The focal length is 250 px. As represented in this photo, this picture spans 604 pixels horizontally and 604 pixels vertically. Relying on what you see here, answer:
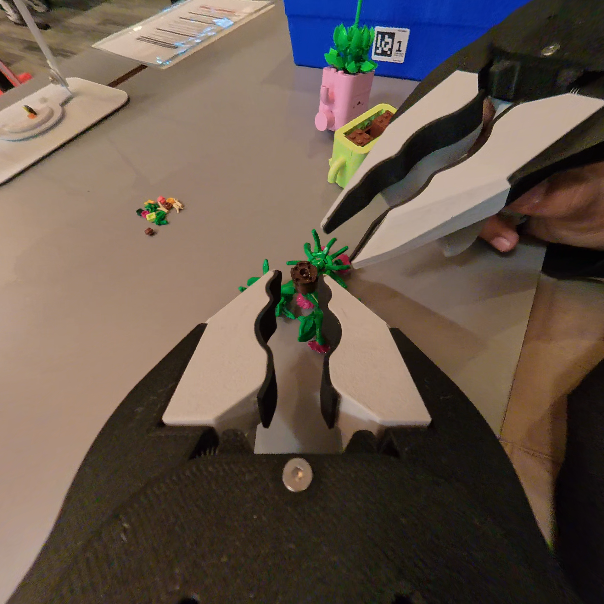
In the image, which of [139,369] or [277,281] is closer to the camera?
[277,281]

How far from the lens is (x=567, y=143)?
8.9 centimetres

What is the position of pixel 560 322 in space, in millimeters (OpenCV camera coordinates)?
(177, 14, 174)

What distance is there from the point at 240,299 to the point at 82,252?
0.216m

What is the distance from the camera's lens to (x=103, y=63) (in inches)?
16.93

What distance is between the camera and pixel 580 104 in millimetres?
93

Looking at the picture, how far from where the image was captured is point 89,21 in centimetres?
262.5

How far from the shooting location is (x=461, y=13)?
0.836 ft

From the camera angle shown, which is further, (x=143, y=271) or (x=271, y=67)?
(x=271, y=67)

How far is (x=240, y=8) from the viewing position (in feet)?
1.605

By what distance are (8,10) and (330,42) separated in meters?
5.047

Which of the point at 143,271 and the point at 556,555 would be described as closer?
the point at 556,555

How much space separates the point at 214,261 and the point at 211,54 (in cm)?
42.0

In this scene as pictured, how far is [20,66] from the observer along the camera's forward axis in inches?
87.43

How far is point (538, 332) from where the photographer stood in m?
0.172

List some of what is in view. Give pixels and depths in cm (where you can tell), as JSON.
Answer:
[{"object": "lime-green brick pot", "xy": [359, 143], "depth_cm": 20.7}, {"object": "pink pot", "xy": [346, 94], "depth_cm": 23.9}, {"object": "toy brick plant", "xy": [309, 313]}, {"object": "blue bin", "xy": [425, 32], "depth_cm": 27.8}]

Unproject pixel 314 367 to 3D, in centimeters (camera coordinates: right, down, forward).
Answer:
(0.8, 4.3, 16.8)

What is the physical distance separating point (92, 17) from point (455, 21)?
14.130ft
